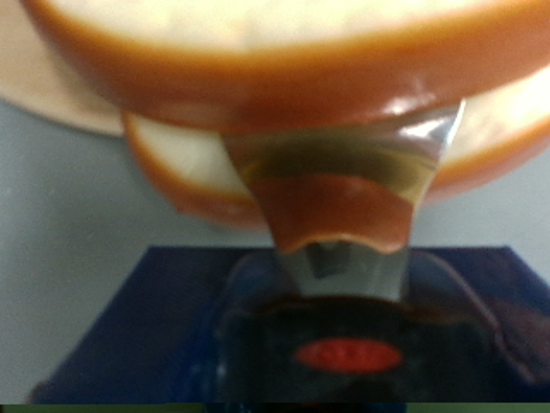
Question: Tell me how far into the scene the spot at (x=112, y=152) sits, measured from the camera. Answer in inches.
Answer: 4.8 in

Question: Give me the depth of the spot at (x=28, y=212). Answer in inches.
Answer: 4.8 in

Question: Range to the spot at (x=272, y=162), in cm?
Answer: 8.3 cm

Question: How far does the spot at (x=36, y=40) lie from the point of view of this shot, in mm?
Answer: 113 mm

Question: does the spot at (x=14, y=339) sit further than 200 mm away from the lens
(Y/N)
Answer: N

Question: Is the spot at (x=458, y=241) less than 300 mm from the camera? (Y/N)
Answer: Y

